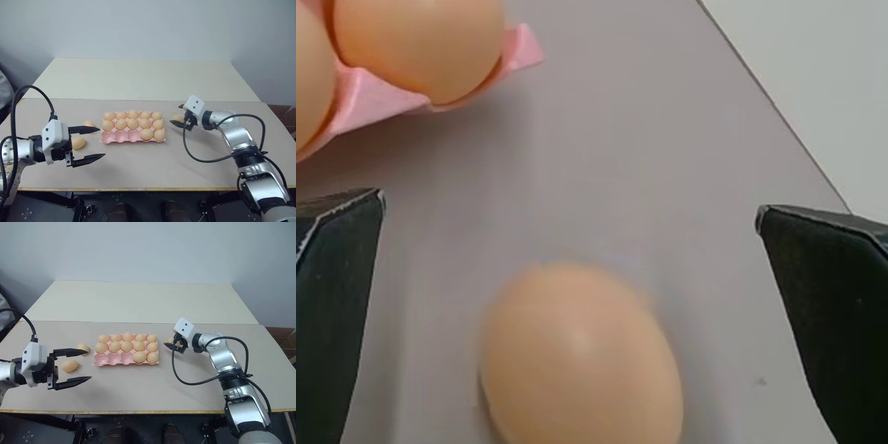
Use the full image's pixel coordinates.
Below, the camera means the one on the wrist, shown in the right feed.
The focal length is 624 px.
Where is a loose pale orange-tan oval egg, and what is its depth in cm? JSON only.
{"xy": [581, 370], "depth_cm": 11.8}
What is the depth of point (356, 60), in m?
0.140
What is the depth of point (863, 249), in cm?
7.4
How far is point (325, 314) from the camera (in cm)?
7.4
